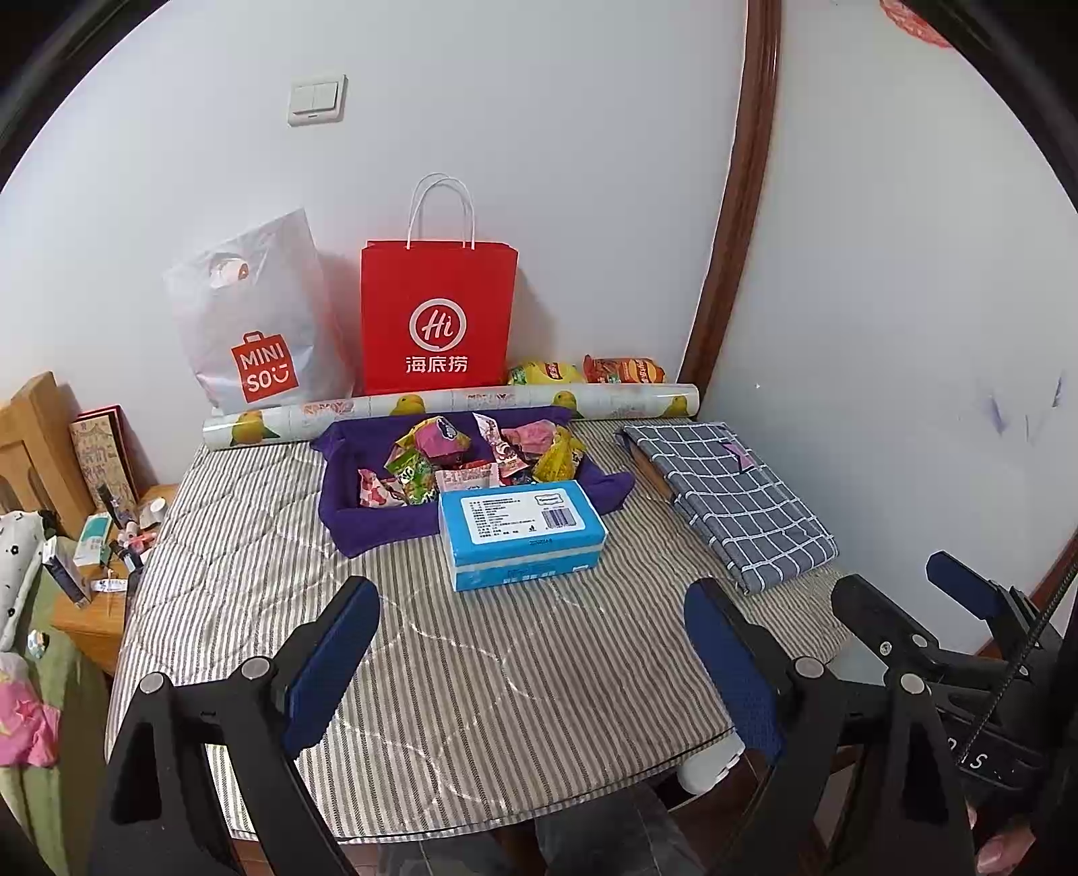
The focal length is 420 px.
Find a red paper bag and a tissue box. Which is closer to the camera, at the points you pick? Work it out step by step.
Red paper bag: pixel (436, 302), depth ≈ 55.1 cm
Tissue box: pixel (533, 530), depth ≈ 39.3 cm
Compare the depths: 39.3 < 55.1
Closer: tissue box
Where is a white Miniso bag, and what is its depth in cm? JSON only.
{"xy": [252, 315], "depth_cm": 43.3}
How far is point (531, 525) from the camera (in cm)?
39.8
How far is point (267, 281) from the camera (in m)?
0.41
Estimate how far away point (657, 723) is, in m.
0.30
